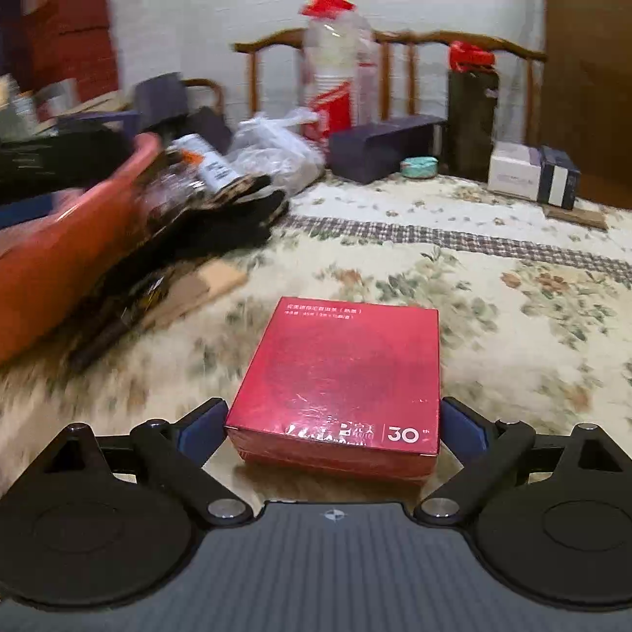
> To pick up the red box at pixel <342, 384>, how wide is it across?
approx. 72 mm
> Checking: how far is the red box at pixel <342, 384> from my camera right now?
approx. 129 mm
